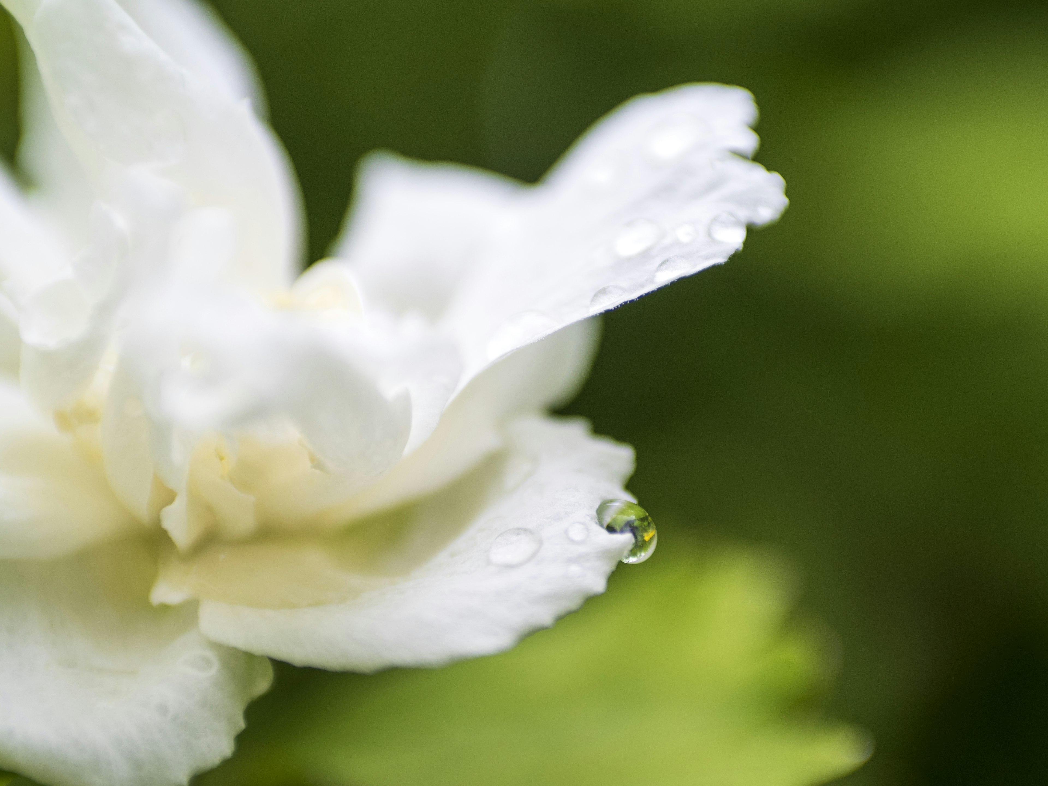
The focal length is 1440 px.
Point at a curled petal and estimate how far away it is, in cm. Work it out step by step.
Position in the image: (430, 564)
Edge pixels: (208, 635), (622, 493)
Size in the image = √((622 − 208)² + (635 − 493)²) = 438 px
True size ≈ 3.3 cm
Distance from the camera = focal length × true size / size in the image = 1440 × 3.3 / 438 = 10.8 cm
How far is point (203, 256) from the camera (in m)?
0.106
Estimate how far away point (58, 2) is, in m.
0.111
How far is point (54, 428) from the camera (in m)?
0.114
